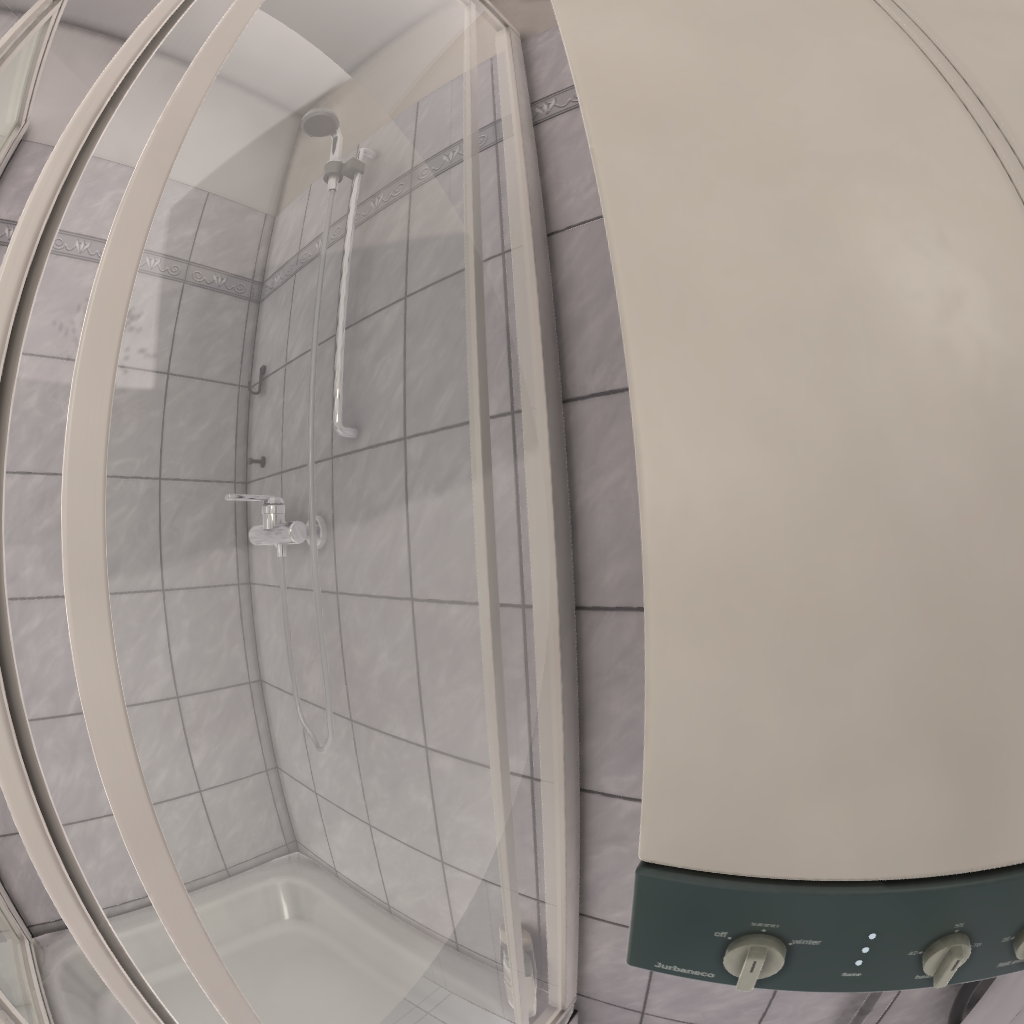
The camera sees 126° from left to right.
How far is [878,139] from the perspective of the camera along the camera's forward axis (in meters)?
0.124

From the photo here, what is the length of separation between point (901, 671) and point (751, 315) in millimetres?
164

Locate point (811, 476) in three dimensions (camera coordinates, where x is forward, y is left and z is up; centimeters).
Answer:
(16.1, -12.0, 1.4)

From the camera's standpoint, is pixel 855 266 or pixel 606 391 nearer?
pixel 855 266

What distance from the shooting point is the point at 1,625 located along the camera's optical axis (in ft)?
0.390

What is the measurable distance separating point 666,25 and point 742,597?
359mm

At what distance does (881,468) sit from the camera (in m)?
0.144

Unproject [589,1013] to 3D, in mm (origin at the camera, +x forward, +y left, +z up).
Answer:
(499, -145, -936)

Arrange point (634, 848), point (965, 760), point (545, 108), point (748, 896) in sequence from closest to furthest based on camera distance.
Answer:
point (965, 760)
point (748, 896)
point (634, 848)
point (545, 108)

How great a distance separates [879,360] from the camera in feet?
0.466

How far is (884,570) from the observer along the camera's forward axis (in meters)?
0.143

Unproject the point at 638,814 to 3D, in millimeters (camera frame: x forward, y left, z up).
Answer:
(495, -161, -386)

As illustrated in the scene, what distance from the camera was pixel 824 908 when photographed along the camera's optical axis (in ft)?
0.433

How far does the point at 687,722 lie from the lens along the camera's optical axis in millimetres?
187

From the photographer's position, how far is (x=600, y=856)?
1.704 feet

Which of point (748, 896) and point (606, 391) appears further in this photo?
point (606, 391)

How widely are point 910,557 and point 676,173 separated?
0.694ft

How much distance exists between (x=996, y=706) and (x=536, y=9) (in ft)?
4.181

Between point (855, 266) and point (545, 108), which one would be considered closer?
point (855, 266)

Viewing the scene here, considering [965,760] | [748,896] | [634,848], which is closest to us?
[965,760]

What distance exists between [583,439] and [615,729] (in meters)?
0.356

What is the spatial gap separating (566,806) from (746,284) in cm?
58.1

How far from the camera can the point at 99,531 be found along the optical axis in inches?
6.26
